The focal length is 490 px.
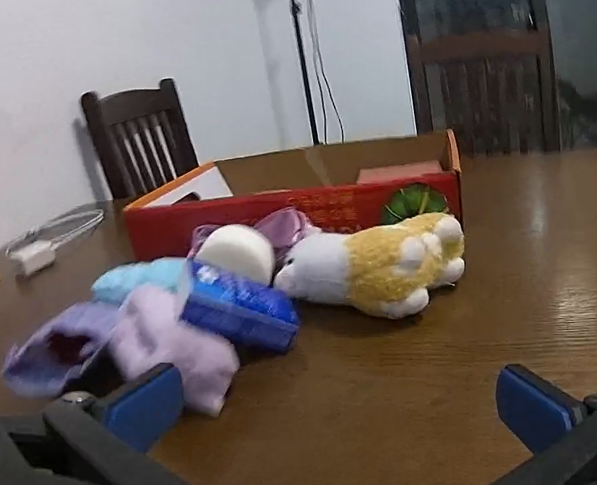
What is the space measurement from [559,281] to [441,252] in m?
0.091

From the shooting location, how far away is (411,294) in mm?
307

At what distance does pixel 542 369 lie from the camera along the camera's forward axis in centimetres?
23.2

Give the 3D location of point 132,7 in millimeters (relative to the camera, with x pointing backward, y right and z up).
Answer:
(-1186, -464, 637)

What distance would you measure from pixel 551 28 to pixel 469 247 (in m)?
1.880

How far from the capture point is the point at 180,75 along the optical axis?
1426 mm

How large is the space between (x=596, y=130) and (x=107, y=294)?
2.172 meters

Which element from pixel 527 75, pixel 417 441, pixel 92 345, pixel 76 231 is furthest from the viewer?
pixel 527 75

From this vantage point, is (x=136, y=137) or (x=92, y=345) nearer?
(x=92, y=345)

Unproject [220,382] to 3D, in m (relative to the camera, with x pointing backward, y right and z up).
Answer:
(-0.262, -0.044, -0.076)

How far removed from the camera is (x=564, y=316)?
274mm

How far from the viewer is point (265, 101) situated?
6.666 ft

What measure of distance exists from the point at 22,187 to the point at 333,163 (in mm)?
635

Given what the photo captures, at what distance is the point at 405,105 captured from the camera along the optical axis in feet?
6.444

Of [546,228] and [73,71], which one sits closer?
[546,228]

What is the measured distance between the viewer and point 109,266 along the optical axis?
21.46 inches

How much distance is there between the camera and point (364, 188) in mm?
408

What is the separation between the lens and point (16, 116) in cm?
84.3

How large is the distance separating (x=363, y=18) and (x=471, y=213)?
165.3cm

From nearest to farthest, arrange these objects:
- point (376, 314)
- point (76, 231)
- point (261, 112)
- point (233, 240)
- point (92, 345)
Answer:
point (92, 345) → point (376, 314) → point (233, 240) → point (76, 231) → point (261, 112)

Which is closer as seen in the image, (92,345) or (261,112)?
(92,345)

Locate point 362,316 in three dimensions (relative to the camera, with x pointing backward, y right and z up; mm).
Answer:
(-330, 43, -50)

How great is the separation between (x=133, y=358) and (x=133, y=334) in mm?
20
